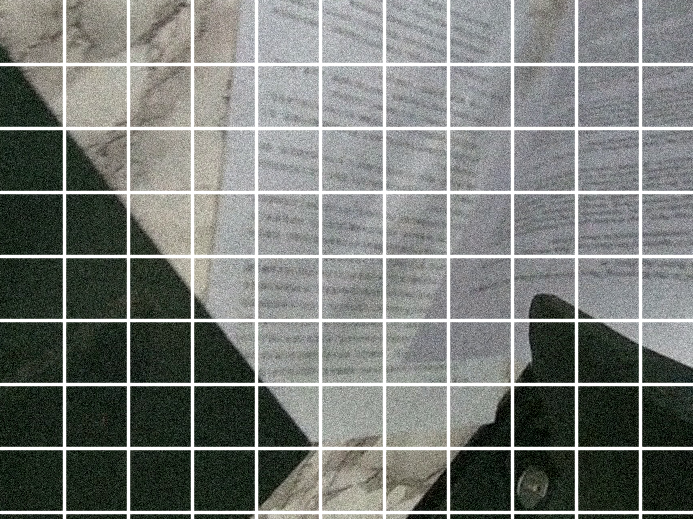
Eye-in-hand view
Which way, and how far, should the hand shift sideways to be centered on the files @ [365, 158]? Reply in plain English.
Something like 0.4 centimeters right.
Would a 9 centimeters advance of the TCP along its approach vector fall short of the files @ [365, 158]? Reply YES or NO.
YES
